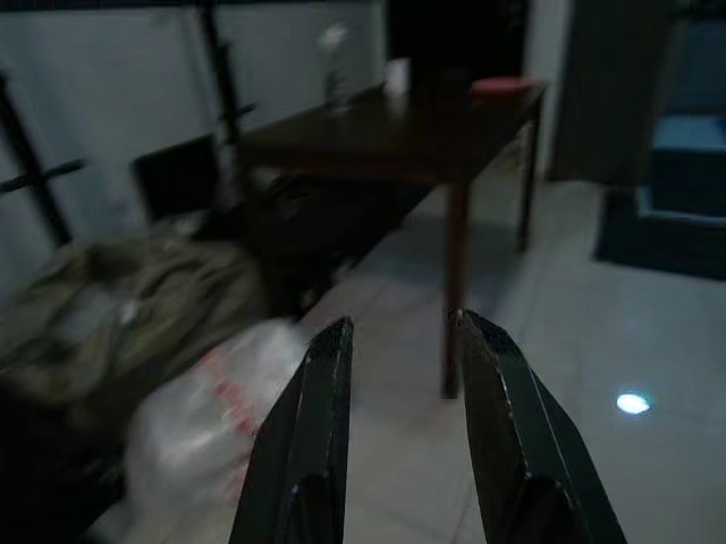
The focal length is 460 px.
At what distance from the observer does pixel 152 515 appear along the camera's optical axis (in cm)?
96.4

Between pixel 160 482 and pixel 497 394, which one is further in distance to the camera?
pixel 160 482

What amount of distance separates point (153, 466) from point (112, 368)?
0.21 m

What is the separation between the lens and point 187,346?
102.9 cm

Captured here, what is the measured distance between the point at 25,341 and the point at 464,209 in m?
0.92

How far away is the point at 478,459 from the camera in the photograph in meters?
0.09

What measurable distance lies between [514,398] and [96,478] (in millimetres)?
1219

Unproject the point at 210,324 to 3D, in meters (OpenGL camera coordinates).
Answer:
(-0.366, -0.124, -1.068)

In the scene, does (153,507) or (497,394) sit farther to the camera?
(153,507)

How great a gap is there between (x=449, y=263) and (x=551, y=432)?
0.96 m

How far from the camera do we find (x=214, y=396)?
97.8 centimetres

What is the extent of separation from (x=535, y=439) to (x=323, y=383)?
37 mm

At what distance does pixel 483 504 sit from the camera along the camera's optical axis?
0.09 meters

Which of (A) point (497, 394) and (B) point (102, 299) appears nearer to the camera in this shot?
(A) point (497, 394)

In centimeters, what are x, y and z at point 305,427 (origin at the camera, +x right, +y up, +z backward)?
(-1.0, -2.5, -7.3)

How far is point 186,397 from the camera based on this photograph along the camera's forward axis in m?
0.98

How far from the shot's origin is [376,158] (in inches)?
38.64

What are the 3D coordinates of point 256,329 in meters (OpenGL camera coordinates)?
(-0.259, -0.135, -1.075)

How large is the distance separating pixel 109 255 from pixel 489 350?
1.21 metres

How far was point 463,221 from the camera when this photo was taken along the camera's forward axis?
0.96 meters

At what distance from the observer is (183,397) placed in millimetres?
976
